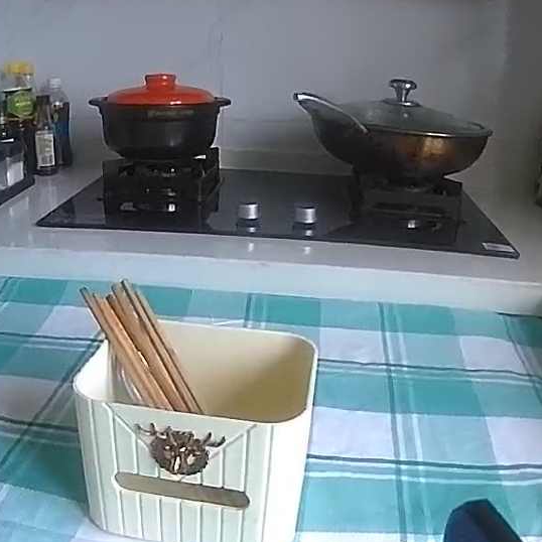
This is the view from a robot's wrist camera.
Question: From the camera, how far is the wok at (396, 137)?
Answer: 87.4 cm

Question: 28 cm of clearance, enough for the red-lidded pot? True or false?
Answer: true

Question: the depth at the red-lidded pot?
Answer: 99.7 cm

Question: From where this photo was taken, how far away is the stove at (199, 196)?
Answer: 104.4 cm

